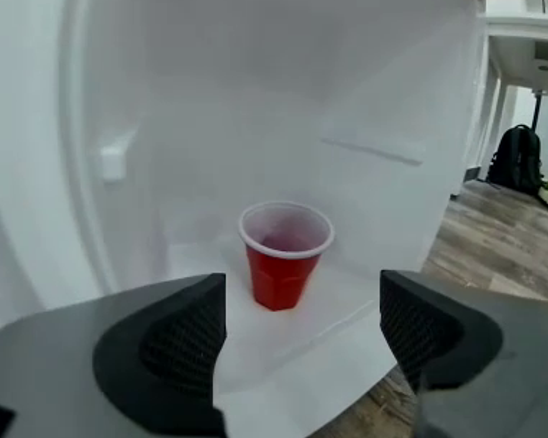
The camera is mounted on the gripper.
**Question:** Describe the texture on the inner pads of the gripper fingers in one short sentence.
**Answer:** The black pads have a fine mesh-like grid texture.

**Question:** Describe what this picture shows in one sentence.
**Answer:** A red cup with a white rim stands on a white surface between two dark gripper fingers, with a wood-look floor and a black backpack in the background on the right.

**Question:** Which is closer to where the photo was taken from, the point at pixel (345, 295) or the spot at pixel (276, 285)? Tell me briefly.
**Answer:** Going with the spot at pixel (276, 285).

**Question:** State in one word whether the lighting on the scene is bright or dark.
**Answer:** Bright

